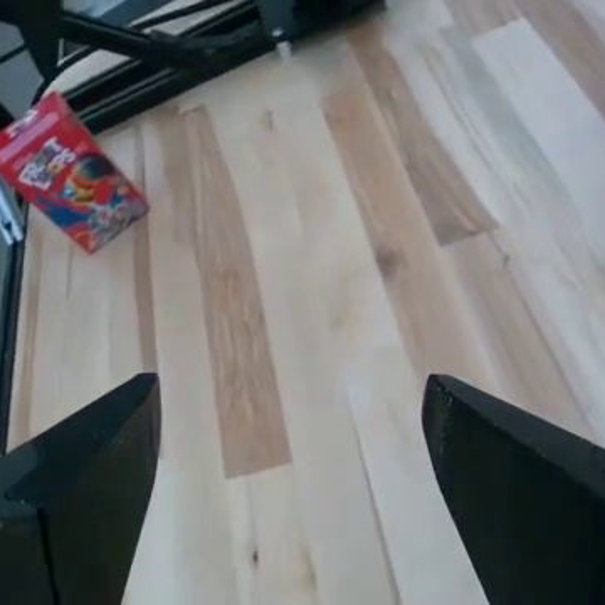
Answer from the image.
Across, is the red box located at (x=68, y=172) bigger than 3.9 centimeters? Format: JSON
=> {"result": true}
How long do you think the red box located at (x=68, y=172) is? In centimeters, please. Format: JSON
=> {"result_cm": 12.2}
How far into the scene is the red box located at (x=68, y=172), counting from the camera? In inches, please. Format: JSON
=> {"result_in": 17.2}
